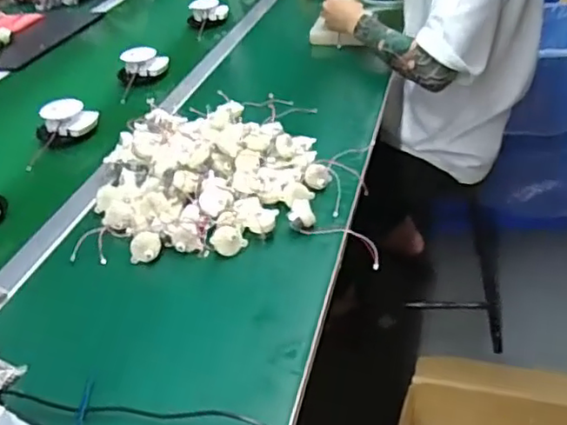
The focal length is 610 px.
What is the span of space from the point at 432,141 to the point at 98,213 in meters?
0.666

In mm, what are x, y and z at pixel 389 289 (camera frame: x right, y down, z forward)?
(267, 193, 1548)

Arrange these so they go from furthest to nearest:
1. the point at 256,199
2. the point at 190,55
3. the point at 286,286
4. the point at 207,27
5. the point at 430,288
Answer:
the point at 430,288, the point at 207,27, the point at 190,55, the point at 256,199, the point at 286,286

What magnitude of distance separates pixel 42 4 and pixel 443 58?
45.08 inches

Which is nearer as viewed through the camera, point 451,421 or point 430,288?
point 451,421

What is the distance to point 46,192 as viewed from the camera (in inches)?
35.74

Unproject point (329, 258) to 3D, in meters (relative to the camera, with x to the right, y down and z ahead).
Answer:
(0.052, 0.052, 0.696)

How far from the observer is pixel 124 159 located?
87.9cm

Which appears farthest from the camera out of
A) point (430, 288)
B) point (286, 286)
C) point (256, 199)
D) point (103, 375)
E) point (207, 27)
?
point (430, 288)

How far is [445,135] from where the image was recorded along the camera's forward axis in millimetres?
1164

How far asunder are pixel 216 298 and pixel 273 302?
0.063 metres

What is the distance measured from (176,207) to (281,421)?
0.308 m

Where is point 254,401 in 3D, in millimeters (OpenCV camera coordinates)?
(-25, 169, 572)

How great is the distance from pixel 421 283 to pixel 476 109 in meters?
0.559

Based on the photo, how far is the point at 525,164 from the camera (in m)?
1.634

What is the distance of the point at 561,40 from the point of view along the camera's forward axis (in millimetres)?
1743

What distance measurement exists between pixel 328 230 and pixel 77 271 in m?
0.292

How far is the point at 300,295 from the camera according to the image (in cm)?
66.2

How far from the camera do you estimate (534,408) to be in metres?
1.195

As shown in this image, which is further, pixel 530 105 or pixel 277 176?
pixel 530 105

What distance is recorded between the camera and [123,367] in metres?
0.609

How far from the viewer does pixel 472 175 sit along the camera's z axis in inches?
47.66

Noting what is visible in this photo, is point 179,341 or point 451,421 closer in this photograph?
point 179,341
